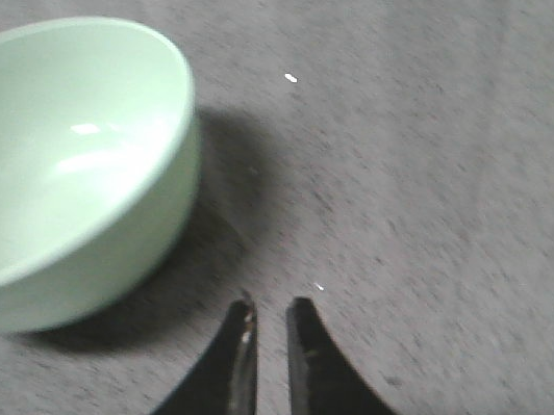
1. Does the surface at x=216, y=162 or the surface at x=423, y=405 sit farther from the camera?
surface at x=216, y=162
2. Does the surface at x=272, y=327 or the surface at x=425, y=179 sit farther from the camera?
surface at x=425, y=179
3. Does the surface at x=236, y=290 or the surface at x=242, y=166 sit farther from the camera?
surface at x=242, y=166
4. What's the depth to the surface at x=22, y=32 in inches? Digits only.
12
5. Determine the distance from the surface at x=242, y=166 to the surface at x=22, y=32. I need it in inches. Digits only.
6
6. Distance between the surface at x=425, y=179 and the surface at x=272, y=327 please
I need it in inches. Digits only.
5
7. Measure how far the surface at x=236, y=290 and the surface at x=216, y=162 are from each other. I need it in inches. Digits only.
4
